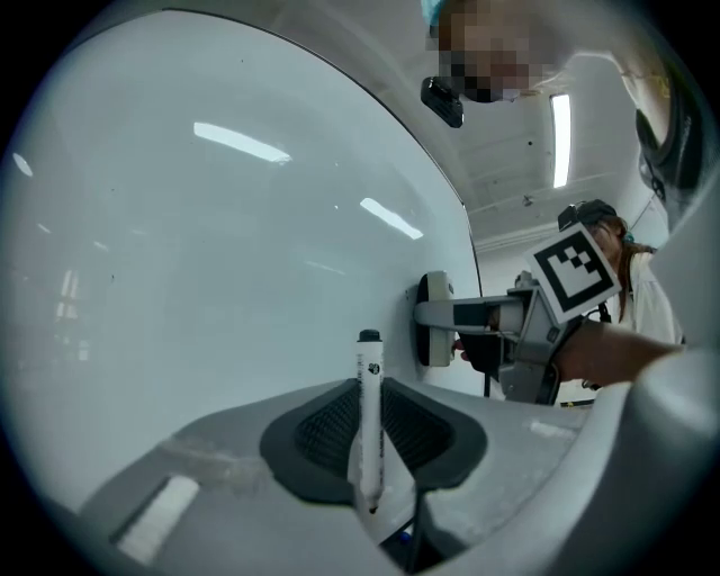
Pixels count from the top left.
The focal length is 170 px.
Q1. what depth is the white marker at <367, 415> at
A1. 9.7 cm

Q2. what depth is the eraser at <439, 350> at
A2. 16.3 cm

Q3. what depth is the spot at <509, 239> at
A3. 258.2 cm

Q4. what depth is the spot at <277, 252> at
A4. 11.1 cm

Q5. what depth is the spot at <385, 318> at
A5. 17.3 cm

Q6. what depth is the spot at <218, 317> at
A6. 8.0 cm

